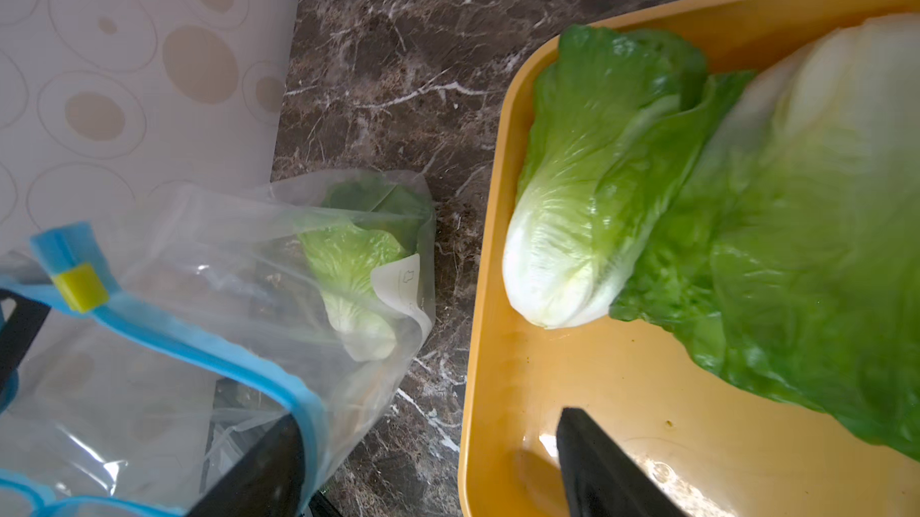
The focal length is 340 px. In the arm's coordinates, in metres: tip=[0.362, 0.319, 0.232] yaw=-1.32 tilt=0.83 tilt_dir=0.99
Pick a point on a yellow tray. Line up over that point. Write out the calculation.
Yellow tray: pixel (759, 466)
Going straight down, the gripper lands at: (596, 332)
Error right in the image ≈ 0.089 m
Error up in the image ≈ -0.068 m
Image right, in the arm's axes = (cos(yaw), sin(yaw)) = (cos(-1.32), sin(-1.32)) = (0.248, -0.969)
Image up, in the arm's axes = (-sin(yaw), cos(yaw)) = (0.969, 0.248)
Move = error right · image right + error up · image up = 0.089 · (0.248, -0.969) + (-0.068) · (0.969, 0.248) = (-0.044, -0.103) m
New position = tip + move = (0.362, 0.319) + (-0.044, -0.103) = (0.318, 0.216) m
Distance to move = √((-0.044)² + (-0.103)²) = 0.112 m
Lined up before moving (within 0.02 m)? 0.112 ≥ 0.02, so no
